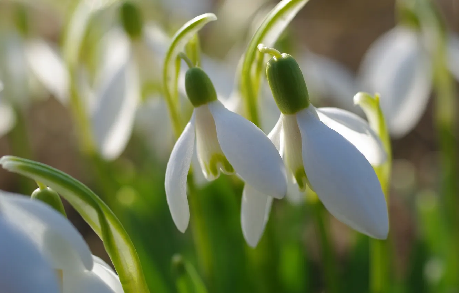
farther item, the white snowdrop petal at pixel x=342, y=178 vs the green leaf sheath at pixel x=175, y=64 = green leaf sheath
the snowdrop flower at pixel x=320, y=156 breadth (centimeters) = 2.0
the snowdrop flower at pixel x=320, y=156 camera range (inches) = 4.0
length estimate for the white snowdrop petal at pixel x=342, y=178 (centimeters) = 2.0
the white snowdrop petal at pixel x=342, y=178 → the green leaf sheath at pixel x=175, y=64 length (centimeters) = 3.6
